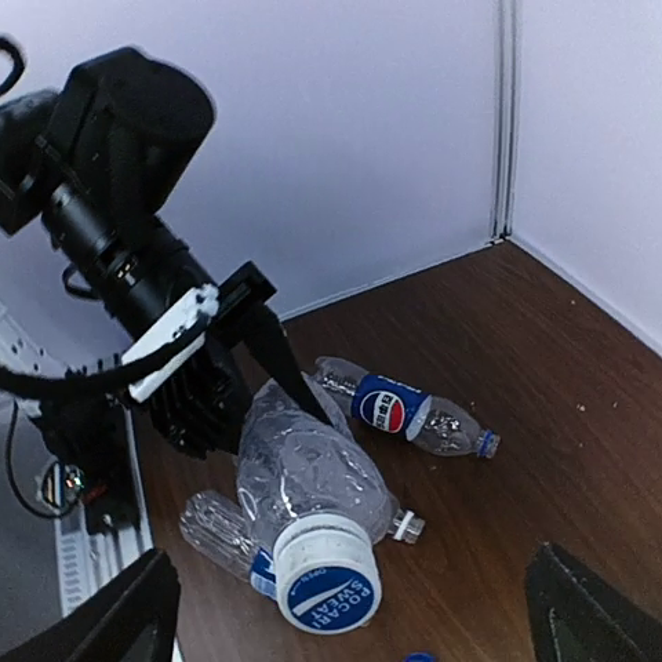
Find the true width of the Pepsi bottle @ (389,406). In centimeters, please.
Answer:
5.3 cm
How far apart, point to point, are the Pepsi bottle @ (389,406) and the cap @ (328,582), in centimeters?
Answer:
39.2 cm
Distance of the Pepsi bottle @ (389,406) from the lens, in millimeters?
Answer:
504 mm
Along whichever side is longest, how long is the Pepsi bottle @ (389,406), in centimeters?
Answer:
22.6 cm
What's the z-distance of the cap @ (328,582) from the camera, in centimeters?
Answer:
11.6 cm
